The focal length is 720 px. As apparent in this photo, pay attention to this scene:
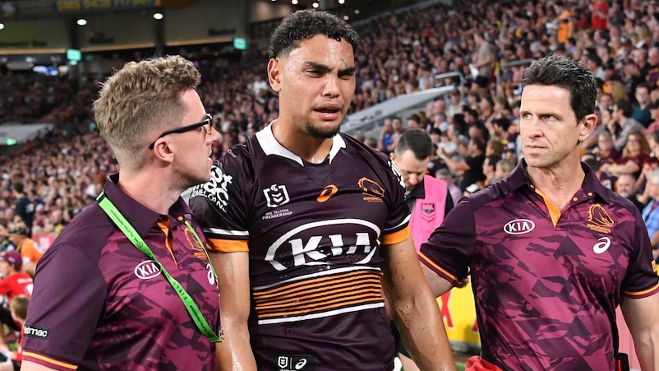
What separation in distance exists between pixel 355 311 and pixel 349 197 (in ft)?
1.38

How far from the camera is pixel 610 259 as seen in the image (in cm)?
295

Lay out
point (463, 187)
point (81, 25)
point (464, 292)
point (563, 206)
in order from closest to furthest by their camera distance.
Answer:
1. point (563, 206)
2. point (464, 292)
3. point (463, 187)
4. point (81, 25)

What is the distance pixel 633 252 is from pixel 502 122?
871 cm

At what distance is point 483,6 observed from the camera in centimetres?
2173

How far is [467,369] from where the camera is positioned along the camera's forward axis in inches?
125

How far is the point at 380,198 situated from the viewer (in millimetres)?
2806

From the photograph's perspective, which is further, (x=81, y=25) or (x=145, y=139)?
(x=81, y=25)

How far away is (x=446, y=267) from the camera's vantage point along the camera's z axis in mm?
3162

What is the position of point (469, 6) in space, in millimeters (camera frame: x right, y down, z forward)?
(4486, -5735, 23205)

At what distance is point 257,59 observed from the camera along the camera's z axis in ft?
111

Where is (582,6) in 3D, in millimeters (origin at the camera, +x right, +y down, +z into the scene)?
(5479, -3866, 15707)

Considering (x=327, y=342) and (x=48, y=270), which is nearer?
(x=48, y=270)

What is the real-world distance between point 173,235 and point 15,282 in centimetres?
752

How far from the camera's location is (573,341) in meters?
2.87

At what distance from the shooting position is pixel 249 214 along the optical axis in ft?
8.59

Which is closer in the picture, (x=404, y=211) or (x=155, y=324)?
(x=155, y=324)

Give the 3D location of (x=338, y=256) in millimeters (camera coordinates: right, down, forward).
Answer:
(35, 259, 2649)

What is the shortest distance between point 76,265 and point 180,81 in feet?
2.28

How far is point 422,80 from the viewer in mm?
18633

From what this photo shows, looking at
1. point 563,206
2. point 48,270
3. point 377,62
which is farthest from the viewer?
point 377,62

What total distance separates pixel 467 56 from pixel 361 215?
15.8 m

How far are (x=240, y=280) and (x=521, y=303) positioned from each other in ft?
3.86
